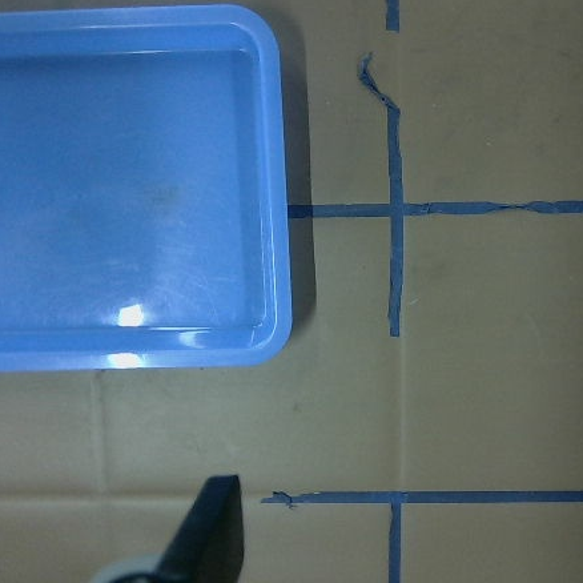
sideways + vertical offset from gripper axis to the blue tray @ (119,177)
21.8 cm to the left and 8.8 cm up
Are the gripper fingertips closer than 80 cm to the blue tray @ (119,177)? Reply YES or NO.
YES
